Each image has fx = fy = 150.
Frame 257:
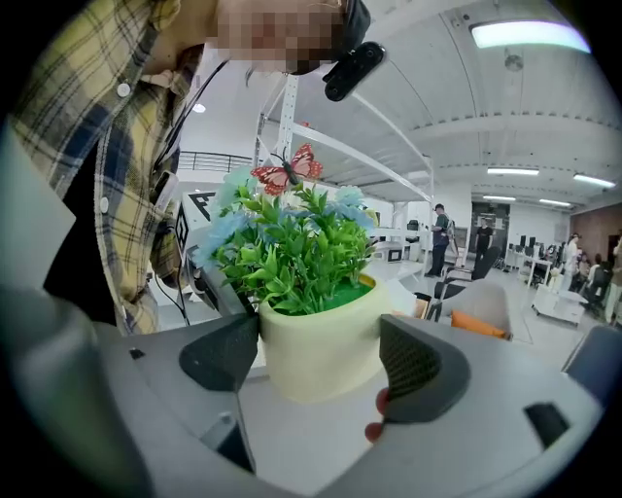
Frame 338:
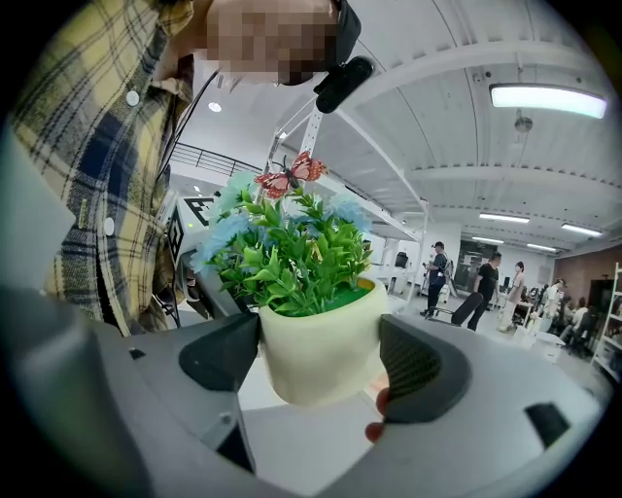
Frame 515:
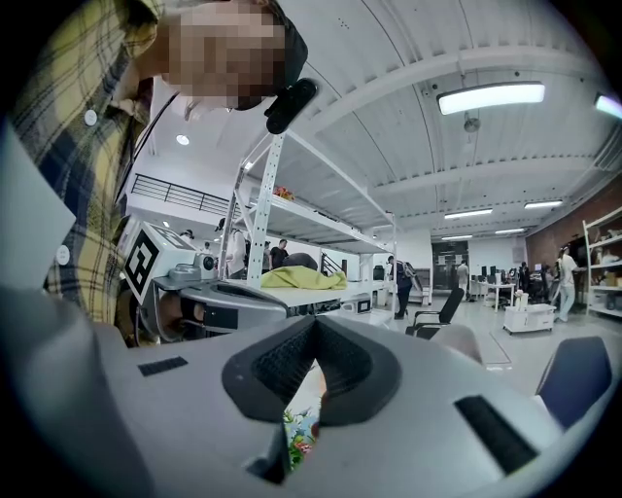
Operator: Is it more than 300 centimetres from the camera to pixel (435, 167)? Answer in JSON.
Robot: {"answer": false}
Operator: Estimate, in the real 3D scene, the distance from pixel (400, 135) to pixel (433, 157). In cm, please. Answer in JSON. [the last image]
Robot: {"answer_cm": 56.7}
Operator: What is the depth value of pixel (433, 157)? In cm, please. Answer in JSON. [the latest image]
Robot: {"answer_cm": 148.6}
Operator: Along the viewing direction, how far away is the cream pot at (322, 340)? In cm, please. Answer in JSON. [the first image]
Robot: {"answer_cm": 6.6}
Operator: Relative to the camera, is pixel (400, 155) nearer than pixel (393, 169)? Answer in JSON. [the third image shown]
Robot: {"answer": true}
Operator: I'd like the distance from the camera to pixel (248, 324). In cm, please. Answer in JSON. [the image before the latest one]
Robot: {"answer_cm": 8.1}
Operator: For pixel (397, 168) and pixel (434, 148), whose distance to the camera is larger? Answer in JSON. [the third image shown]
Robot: {"answer": "pixel (397, 168)"}
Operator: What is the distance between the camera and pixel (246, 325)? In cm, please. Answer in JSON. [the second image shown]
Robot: {"answer_cm": 7.8}
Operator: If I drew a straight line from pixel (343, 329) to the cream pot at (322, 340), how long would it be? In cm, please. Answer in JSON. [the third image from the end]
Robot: {"answer_cm": 1.2}
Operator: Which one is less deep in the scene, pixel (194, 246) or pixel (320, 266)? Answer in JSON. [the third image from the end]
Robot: {"answer": "pixel (320, 266)"}
